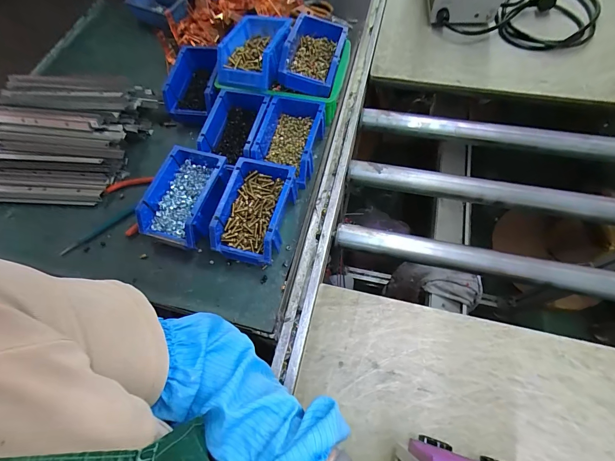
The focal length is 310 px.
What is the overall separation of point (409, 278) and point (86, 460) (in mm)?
754

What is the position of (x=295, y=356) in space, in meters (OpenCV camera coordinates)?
(-0.018, 0.191, 0.466)

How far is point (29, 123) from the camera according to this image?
597mm

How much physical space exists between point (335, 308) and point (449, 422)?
0.212m

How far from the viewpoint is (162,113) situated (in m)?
0.668

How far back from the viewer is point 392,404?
42.9cm

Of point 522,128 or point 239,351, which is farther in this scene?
point 522,128

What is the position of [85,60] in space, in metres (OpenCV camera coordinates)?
(-0.553, -0.423, 0.763)

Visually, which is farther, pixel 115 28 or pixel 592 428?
pixel 115 28

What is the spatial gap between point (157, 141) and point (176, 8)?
41.8 centimetres

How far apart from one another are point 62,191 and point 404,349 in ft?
2.181

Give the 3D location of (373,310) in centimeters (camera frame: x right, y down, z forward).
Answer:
(10.4, 12.7, 48.4)

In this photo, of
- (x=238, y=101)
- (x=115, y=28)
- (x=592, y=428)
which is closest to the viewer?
(x=592, y=428)

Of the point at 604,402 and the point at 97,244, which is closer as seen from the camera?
the point at 604,402

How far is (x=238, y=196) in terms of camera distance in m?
0.519

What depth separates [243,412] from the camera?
26.4 cm

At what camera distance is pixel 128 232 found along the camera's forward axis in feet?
1.742

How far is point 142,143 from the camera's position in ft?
2.084

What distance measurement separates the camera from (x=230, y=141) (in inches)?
23.63

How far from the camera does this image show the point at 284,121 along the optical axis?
1.964 ft

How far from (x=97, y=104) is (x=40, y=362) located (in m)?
0.588

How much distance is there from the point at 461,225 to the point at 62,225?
0.902 m

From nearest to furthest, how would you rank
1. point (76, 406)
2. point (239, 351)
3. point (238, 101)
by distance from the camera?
point (76, 406) < point (239, 351) < point (238, 101)
